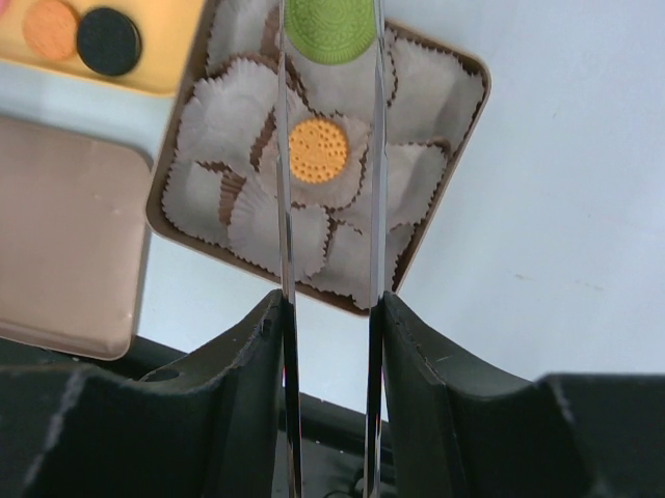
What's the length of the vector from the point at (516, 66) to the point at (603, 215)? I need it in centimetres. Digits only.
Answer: 13.1
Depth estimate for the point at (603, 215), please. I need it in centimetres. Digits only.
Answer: 30.9
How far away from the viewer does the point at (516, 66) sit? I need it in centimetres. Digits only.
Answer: 28.9
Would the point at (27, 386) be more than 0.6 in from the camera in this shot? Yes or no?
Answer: yes
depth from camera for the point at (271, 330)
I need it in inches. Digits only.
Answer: 4.1
